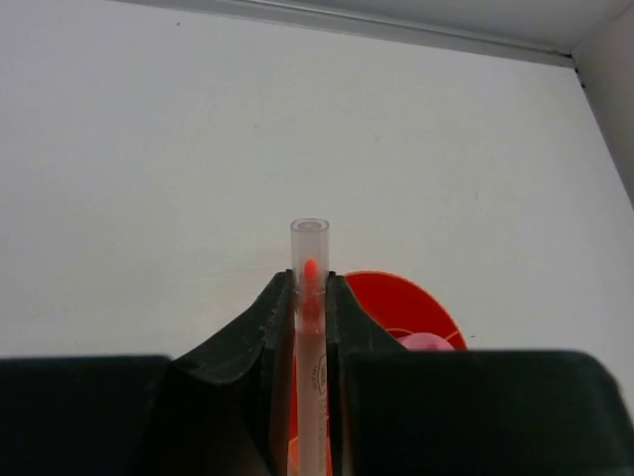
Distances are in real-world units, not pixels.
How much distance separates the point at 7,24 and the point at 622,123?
808 millimetres

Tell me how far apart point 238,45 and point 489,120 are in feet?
1.06

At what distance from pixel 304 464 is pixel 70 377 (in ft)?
0.54

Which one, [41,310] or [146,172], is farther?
[146,172]

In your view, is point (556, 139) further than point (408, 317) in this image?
Yes

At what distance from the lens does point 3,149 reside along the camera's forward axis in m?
0.34

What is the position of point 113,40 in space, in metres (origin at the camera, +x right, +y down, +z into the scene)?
(-0.193, -0.188, 0.409)

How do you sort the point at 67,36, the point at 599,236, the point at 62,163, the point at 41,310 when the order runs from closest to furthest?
1. the point at 41,310
2. the point at 62,163
3. the point at 67,36
4. the point at 599,236

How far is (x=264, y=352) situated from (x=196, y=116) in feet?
1.21

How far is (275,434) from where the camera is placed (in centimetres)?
9.1

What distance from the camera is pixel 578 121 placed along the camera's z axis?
612mm

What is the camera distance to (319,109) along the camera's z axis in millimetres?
461

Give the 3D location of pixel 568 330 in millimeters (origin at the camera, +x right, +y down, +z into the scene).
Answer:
(279, 102, 467)

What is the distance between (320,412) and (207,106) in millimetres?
334

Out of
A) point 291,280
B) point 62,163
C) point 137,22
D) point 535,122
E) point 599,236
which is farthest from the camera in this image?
point 535,122

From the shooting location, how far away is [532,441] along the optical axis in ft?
0.10

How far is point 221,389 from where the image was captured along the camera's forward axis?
49mm

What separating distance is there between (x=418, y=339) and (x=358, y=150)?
0.27 metres

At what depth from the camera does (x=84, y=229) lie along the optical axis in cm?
34.1

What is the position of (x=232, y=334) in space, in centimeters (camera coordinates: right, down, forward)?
(-1.8, 2.1, 9.4)

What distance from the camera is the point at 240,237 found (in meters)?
0.38

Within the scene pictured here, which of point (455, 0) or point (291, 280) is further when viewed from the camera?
point (455, 0)

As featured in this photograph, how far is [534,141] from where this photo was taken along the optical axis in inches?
22.12
